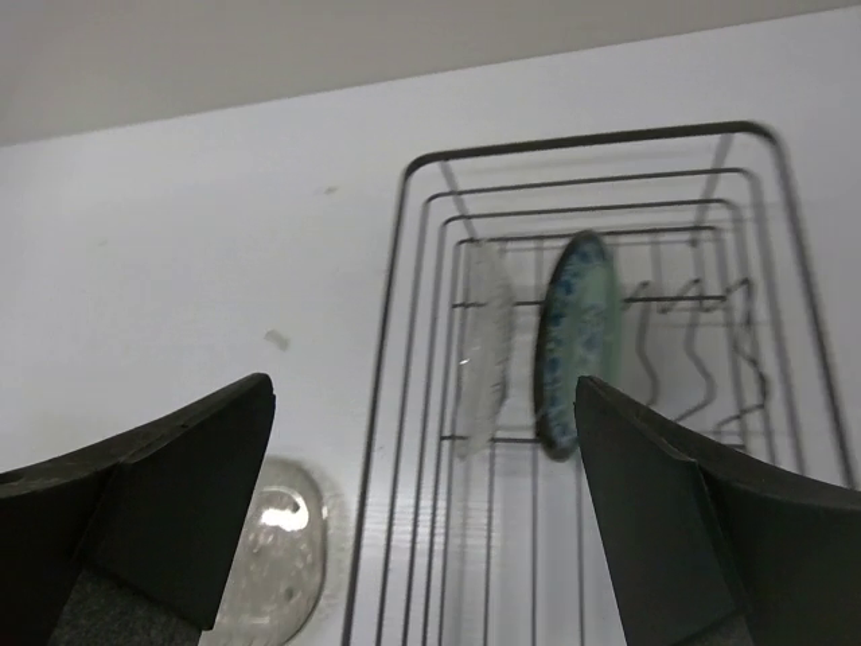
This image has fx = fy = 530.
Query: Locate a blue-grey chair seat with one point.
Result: No blue-grey chair seat in this image.
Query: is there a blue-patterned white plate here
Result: Yes.
